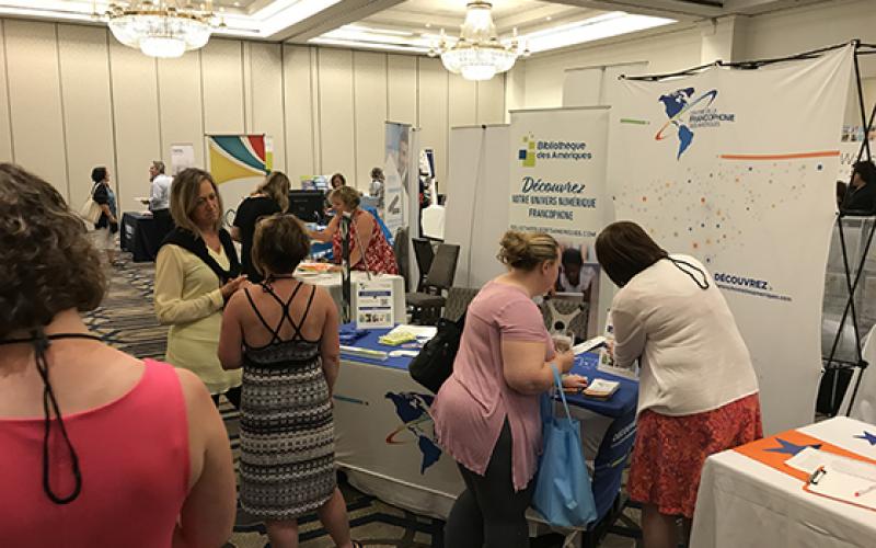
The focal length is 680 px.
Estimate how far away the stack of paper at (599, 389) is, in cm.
268.4
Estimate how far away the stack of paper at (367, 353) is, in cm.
318.8
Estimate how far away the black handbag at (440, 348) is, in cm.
245.5
